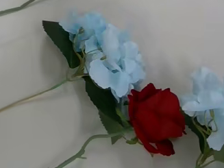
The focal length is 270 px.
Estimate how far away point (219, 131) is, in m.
0.27
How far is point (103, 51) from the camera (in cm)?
36.4
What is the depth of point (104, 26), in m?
0.40
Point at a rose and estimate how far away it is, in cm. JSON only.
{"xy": [155, 117], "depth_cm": 32.3}
